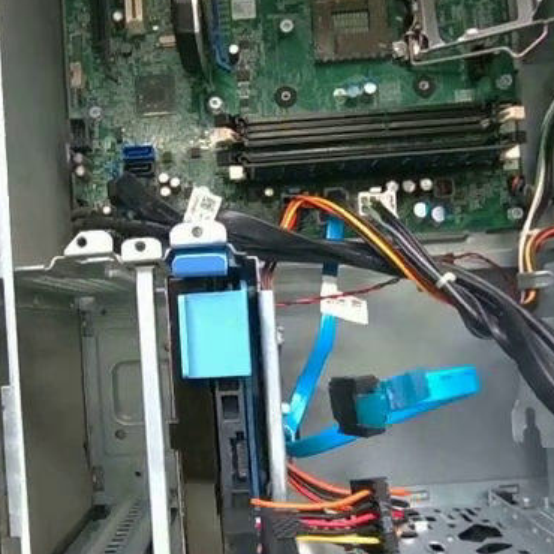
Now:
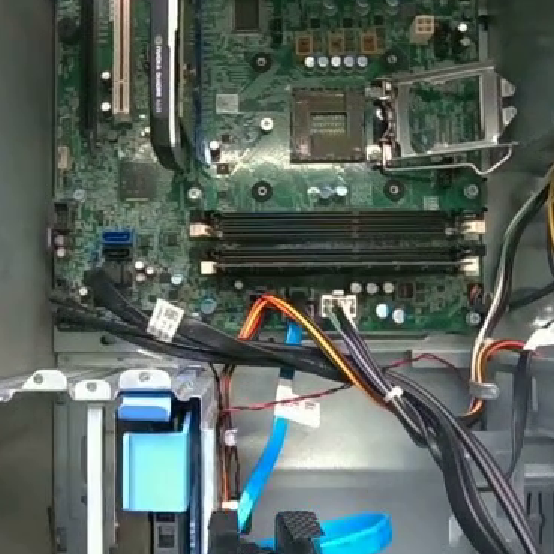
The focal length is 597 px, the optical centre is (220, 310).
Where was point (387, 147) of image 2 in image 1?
[413, 41]
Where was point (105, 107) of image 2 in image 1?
[117, 16]
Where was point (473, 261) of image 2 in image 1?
[514, 148]
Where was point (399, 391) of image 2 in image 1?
[451, 276]
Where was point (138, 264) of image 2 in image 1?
[162, 177]
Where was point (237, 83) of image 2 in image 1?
out of view
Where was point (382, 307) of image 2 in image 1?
[421, 206]
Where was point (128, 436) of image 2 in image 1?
[183, 297]
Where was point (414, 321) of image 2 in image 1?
[453, 221]
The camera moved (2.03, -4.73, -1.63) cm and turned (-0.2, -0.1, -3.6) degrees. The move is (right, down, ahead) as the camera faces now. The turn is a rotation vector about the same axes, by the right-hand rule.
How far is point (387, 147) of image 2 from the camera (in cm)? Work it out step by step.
Match in image 1: (413, 41)
Lens distortion: small
Corrected for the turn = (413, 41) rotated by (0.2, 0.1, 3.6) degrees = (431, 51)
Parallax in y = 51 − 147 = -96 px
Pixels from centre = 51 − 310 = -259 px
Depth = (focal length × move down − pixels from centre × move ahead) / parallax = (597 × (-4.73) − (-259) × (-1.63)) / (-96) = (-2823.81 − 422.17) / (-96) = -3245.98 / (-96) = 33.8 cm
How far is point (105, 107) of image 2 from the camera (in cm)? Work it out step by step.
Match in image 1: (117, 16)
Lens distortion: small
Corrected for the turn = (117, 16) rotated by (0.2, 0.1, 3.6) degrees = (137, 8)
Parallax in y = 8 − 107 = -99 px
Pixels from centre = 8 − 310 = -302 px
Depth = (focal length × move down − pixels from centre × move ahead) / parallax = (597 × (-4.73) − (-302) × (-1.63)) / (-99) = (-2823.81 − 492.26) / (-99) = -3316.07 / (-99) = 33.5 cm
